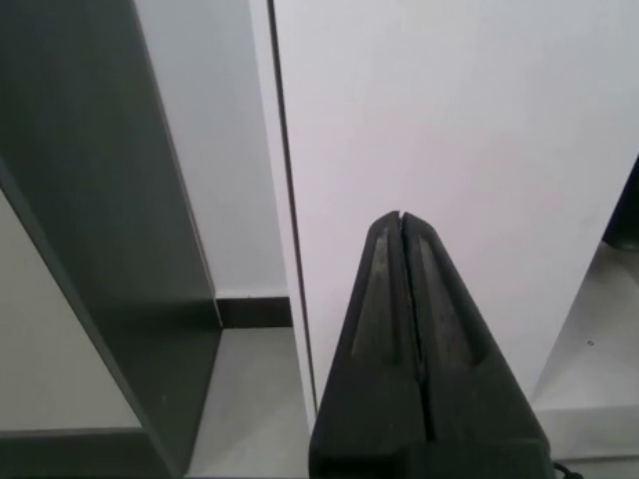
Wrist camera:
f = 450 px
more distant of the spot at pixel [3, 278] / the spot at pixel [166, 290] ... The spot at pixel [166, 290]
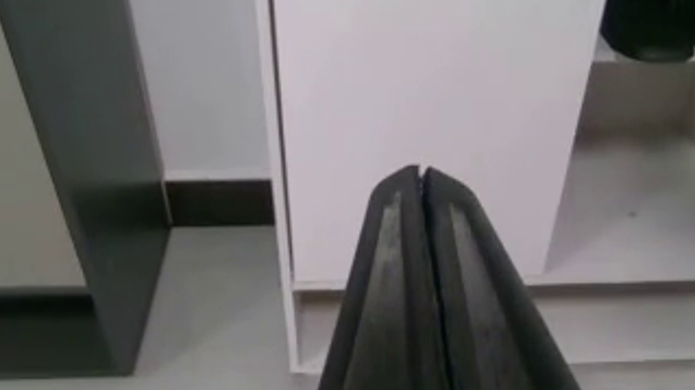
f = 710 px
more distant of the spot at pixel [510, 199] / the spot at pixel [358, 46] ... The spot at pixel [510, 199]
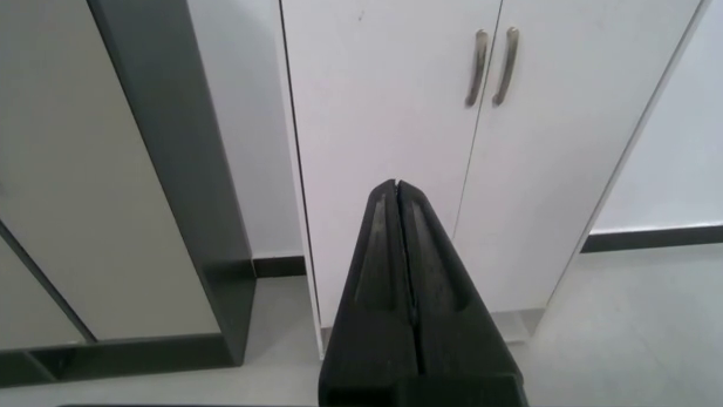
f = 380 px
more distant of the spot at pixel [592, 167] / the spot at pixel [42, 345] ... The spot at pixel [42, 345]
